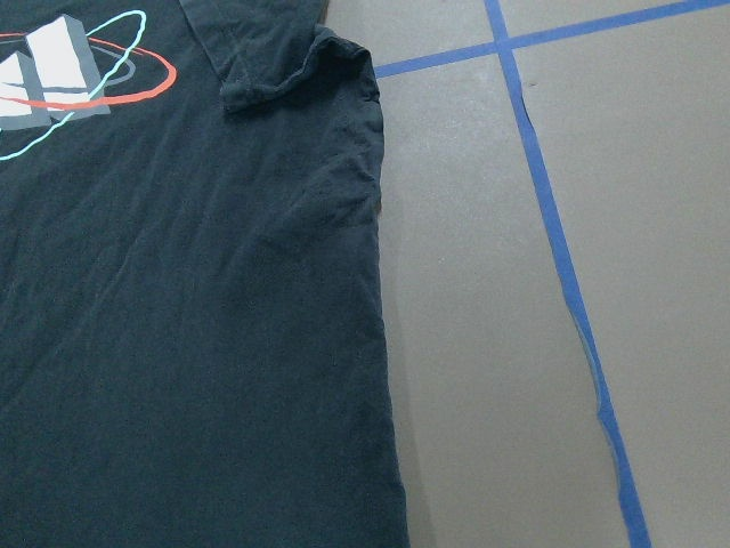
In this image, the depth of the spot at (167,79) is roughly 40.4 cm.
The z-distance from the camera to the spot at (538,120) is 34.9 cm.
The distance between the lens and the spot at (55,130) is 40.0 cm.
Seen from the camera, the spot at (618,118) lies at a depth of 34.1 cm.
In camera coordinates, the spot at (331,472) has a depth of 28.9 cm.
